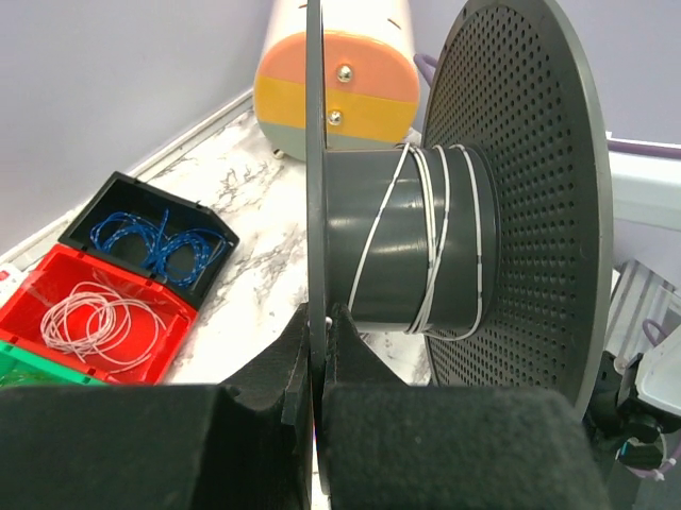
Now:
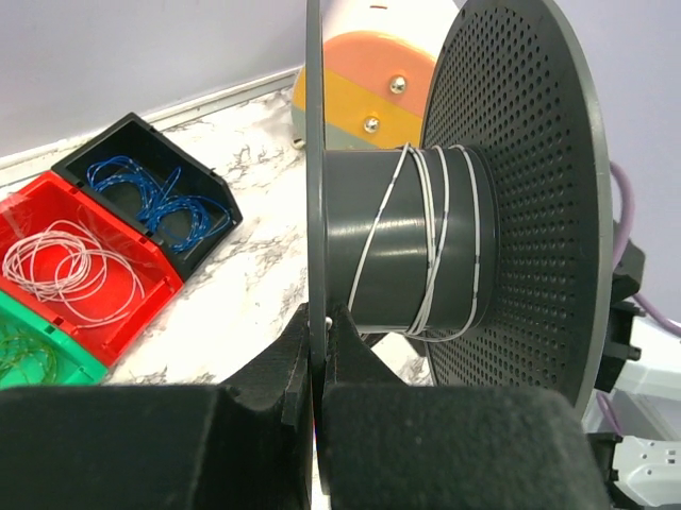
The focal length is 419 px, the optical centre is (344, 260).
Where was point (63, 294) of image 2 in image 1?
[97, 347]
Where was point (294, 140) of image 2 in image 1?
[273, 152]
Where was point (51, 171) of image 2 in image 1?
[59, 243]
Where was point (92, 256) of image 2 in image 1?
[114, 307]
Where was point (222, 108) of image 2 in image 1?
[202, 141]
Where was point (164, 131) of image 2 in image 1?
[152, 178]
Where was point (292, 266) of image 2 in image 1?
[297, 270]
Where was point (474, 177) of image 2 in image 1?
moved
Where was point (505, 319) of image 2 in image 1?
moved
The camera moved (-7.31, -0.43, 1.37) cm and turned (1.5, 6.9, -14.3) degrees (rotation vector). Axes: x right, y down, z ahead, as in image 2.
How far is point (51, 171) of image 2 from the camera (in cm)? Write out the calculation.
Same point in image 1: (59, 243)
Lens distortion: small
Without the rotation = (59, 243) rotated by (-1.5, -6.9, 14.3) degrees = (-7, 170)
Shift in x = -7 − 51 = -58 px
Pixels from centre = -7 − 344 = -351 px
Depth = (focal length × move right − pixels from centre × move ahead) ÷ shift = (419 × (-7.31) − (-351) × 1.37) ÷ (-58) = (-3062.89 − (-480.87)) ÷ (-58) = -2582.02 ÷ (-58) = 44.5 cm
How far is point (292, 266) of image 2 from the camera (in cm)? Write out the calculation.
Same point in image 1: (297, 270)
Lens distortion: small
Without the rotation = (297, 270) rotated by (-1.5, -6.9, 14.3) degrees = (243, 263)
Shift in x = 243 − 292 = -49 px
Pixels from centre = 243 − 344 = -101 px
Depth = (focal length × move right − pixels from centre × move ahead) ÷ shift = (419 × (-7.31) − (-101) × 1.37) ÷ (-49) = (-3062.89 − (-138.37)) ÷ (-49) = -2924.52 ÷ (-49) = 59.7 cm
